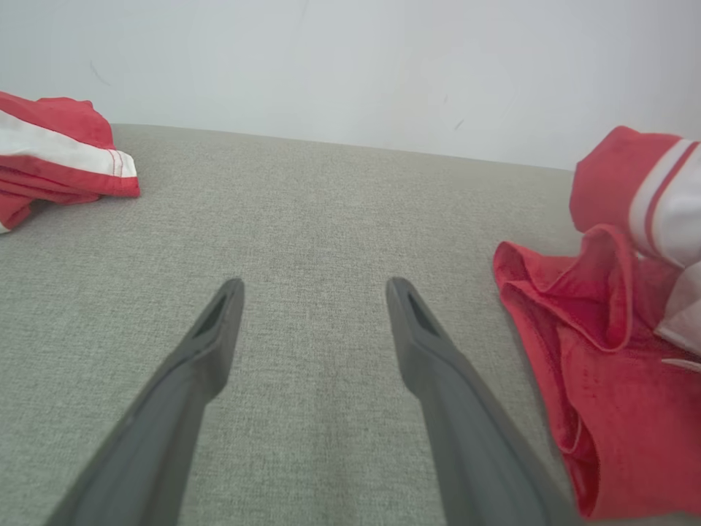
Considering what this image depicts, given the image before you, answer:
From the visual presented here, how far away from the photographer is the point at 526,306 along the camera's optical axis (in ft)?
0.719

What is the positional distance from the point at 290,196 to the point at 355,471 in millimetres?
213

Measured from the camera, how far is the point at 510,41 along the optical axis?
1.833ft

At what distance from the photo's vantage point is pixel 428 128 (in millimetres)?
619

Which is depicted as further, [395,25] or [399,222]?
[395,25]

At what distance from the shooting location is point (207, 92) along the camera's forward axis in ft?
1.798

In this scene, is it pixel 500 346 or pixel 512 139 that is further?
pixel 512 139

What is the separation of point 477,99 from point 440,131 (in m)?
0.071

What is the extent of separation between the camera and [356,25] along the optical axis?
1.720 ft

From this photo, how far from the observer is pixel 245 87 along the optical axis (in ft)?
1.808

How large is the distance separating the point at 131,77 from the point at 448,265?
1.886 feet

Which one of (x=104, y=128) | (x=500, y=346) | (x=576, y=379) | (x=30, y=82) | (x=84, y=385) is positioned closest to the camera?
(x=84, y=385)

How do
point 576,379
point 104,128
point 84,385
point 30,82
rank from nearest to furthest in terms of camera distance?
point 84,385
point 576,379
point 104,128
point 30,82

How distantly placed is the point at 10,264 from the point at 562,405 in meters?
0.323

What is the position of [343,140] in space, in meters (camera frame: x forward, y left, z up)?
(0.612, 0.013, 0.209)

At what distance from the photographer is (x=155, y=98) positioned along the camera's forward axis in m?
0.544

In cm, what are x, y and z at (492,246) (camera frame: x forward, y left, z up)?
(28.1, -10.7, 1.2)

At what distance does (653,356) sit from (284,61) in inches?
22.06

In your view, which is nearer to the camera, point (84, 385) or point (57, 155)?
point (84, 385)

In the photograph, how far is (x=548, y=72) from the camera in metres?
0.590

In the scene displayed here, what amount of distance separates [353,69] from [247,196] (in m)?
0.376

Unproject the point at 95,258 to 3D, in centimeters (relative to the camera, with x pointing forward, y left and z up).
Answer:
(20.5, 16.1, 0.3)

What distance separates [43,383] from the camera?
0.477 feet
